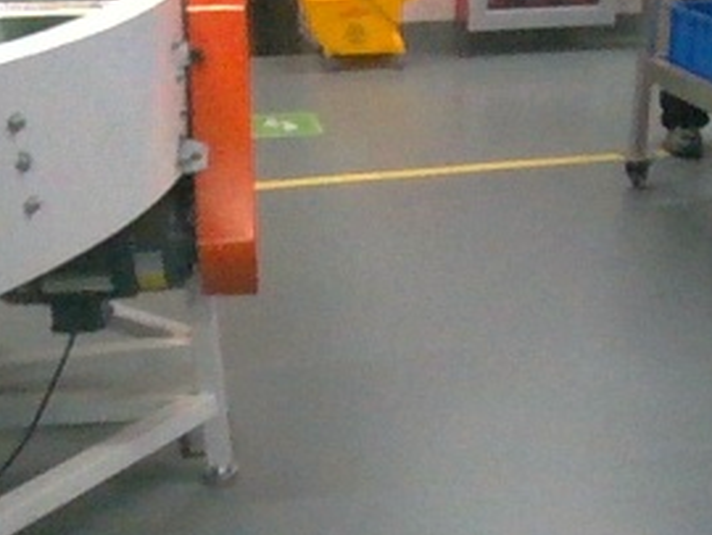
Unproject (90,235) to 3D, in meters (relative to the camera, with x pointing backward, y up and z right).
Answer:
(-1.260, 0.033, -0.303)

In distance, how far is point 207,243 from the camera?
1.51 m

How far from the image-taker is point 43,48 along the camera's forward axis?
117.2cm

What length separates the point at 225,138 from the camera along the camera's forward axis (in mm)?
1535

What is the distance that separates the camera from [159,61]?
4.606 ft

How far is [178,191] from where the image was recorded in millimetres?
1528

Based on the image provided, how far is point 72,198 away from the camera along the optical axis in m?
1.23

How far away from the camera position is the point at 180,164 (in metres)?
1.49

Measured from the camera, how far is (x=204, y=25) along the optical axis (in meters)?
1.52

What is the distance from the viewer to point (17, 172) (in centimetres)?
114.7
